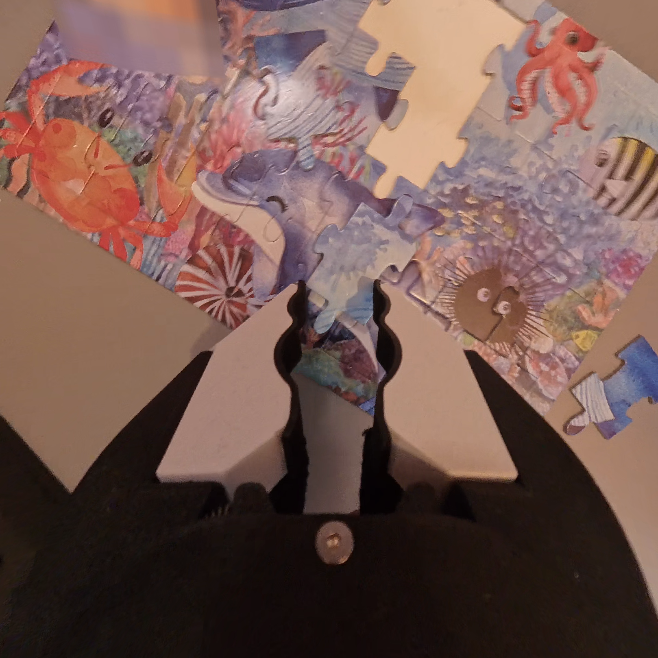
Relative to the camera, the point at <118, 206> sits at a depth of 6.3 inches.
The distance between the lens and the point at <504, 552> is 1.9 inches.
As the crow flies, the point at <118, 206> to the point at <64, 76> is 2.5 inches.
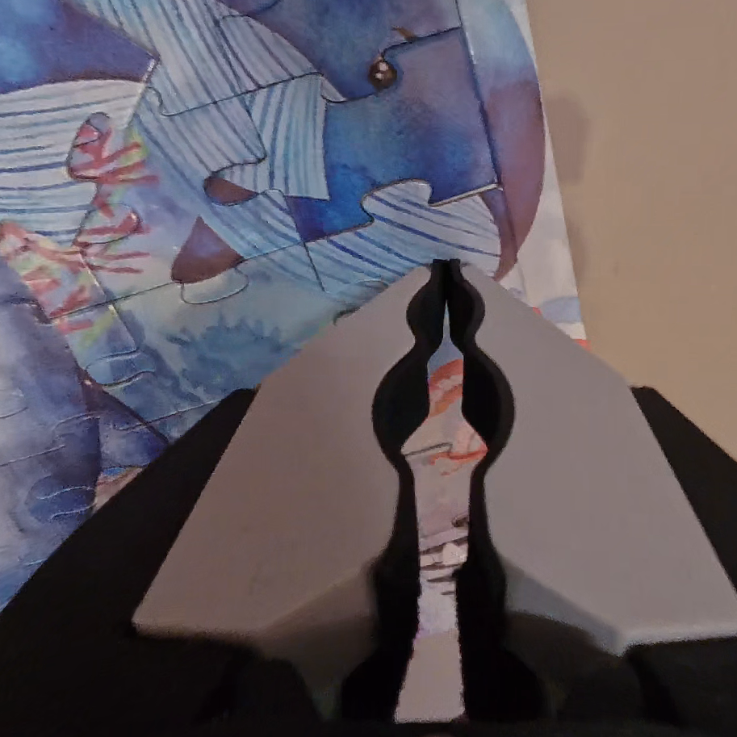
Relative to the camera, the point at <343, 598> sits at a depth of 2.7 inches.
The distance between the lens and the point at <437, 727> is 2.2 inches.
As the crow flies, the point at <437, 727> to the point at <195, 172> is 4.8 inches.
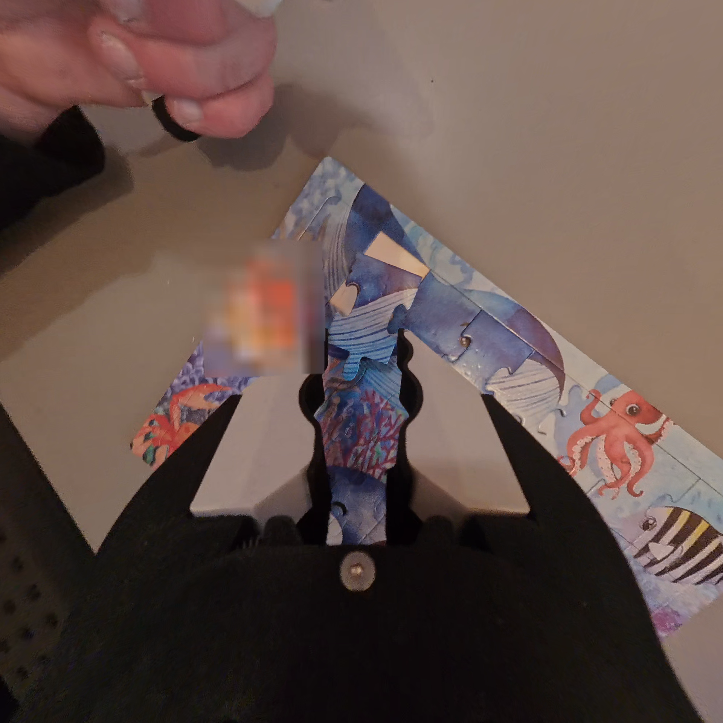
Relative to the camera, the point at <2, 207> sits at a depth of 6.1 inches.
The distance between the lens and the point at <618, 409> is 6.1 inches.
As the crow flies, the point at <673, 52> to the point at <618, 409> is 6.6 inches.
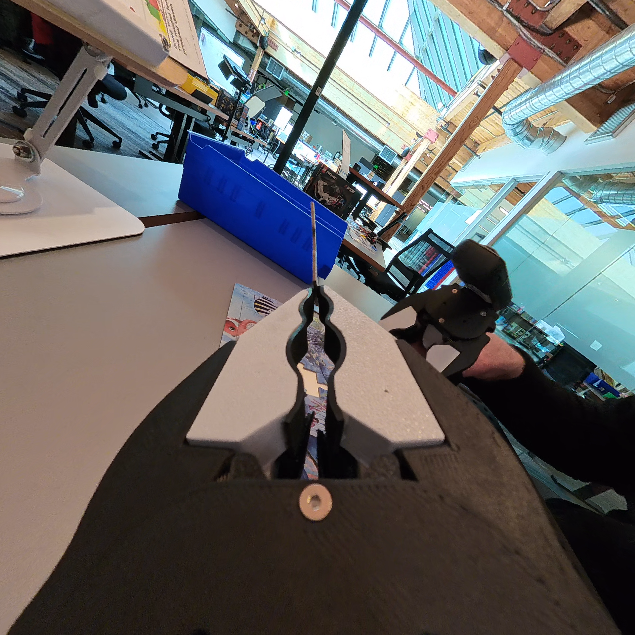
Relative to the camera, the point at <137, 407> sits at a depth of 6.7 inches.
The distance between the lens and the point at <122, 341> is 7.8 inches.
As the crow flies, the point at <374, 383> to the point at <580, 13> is 183.6 inches.
